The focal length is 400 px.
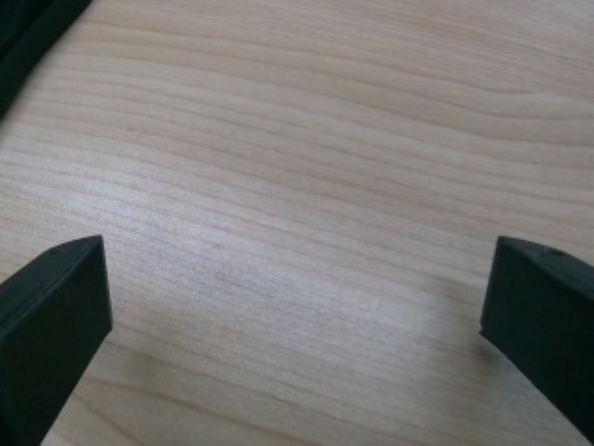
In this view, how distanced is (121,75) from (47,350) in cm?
11.2

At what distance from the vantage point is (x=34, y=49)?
14.2 cm

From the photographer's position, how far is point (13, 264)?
11.2 centimetres

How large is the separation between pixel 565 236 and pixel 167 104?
0.127m

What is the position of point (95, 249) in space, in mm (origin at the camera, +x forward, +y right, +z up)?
(75, -39, -5)

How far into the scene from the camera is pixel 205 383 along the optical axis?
0.100 m

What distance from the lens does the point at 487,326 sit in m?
0.097

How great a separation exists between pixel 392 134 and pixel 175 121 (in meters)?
0.071

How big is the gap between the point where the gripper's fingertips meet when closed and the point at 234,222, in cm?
1.9

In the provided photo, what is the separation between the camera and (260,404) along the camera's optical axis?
99 millimetres

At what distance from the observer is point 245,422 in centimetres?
9.7

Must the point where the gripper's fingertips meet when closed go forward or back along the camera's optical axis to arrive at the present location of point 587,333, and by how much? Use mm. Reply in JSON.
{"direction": "back", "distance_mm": 46}

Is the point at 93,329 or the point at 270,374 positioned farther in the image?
the point at 270,374

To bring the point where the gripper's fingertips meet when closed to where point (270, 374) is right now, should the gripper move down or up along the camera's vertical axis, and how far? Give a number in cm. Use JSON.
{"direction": "down", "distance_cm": 3.2}

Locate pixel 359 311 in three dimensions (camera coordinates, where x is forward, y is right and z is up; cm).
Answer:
(10.9, 1.6, -2.3)

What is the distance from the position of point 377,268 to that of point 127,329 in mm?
70

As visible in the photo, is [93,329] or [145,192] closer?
[93,329]

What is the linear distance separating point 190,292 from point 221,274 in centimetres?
1.0

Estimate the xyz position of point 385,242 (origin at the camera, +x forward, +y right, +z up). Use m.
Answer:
(0.116, 0.024, -0.005)

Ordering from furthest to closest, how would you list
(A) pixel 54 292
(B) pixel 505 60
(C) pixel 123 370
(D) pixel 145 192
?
(B) pixel 505 60 → (D) pixel 145 192 → (C) pixel 123 370 → (A) pixel 54 292

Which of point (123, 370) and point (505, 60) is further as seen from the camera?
point (505, 60)

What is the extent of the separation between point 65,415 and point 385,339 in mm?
83

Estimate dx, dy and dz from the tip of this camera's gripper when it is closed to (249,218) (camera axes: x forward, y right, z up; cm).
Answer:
(0.6, -1.2, 0.8)

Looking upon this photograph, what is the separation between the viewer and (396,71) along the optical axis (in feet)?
0.465

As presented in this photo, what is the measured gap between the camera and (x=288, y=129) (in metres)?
0.132

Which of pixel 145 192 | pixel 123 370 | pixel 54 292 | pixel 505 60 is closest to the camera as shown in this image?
pixel 54 292

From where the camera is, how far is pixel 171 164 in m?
0.126
